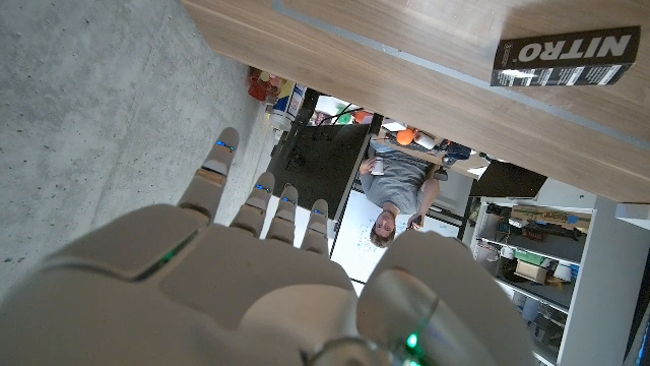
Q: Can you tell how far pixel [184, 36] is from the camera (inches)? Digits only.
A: 20.6
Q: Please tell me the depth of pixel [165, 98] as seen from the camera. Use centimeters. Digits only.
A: 52.3
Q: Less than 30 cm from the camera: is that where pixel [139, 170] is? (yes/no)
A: no
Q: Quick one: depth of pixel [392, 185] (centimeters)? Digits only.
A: 173.1
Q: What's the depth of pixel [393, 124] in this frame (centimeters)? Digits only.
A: 102.0
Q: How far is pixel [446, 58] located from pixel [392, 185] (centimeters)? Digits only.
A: 140.2
